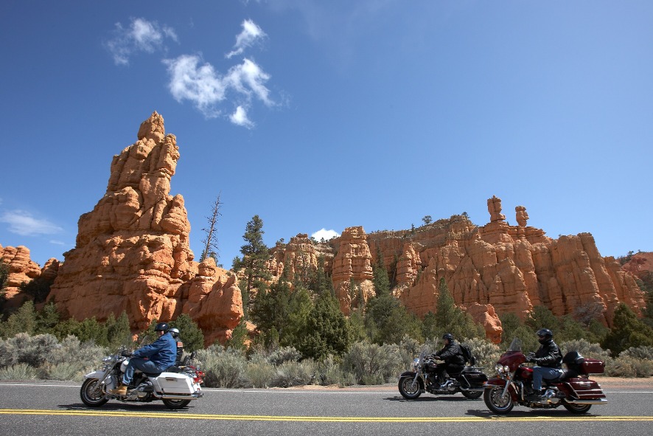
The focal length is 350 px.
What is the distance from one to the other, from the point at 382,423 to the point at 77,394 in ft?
23.2

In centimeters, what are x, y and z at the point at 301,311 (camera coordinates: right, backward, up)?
(-208, -2961, -787)

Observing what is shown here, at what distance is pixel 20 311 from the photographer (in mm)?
34000

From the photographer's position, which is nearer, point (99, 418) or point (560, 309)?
point (99, 418)

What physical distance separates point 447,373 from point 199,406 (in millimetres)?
5787

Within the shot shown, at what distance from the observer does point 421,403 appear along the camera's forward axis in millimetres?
7707

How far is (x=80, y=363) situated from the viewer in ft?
47.2

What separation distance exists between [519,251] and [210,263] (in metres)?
53.9

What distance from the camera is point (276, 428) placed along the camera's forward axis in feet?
16.2

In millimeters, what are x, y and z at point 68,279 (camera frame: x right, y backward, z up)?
(-29184, -39906, -7014)

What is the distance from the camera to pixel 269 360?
52.8 ft

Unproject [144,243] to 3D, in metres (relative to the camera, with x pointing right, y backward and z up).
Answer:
(-19.75, -38.28, -2.72)

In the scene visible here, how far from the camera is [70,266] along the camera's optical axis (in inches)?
1588

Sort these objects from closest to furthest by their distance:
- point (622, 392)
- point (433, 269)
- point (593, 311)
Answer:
point (622, 392) < point (593, 311) < point (433, 269)

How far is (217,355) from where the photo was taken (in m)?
15.3

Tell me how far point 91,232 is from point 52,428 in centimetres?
4359

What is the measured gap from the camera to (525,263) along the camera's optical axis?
203 ft

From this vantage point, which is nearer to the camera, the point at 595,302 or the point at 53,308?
the point at 53,308

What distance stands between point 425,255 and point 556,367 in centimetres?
7393

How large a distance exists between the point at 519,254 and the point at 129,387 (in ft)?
227

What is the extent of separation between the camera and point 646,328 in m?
23.2

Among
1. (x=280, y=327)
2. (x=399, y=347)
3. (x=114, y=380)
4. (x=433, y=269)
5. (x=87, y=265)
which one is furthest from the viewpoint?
(x=433, y=269)

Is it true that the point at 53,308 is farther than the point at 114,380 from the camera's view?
Yes
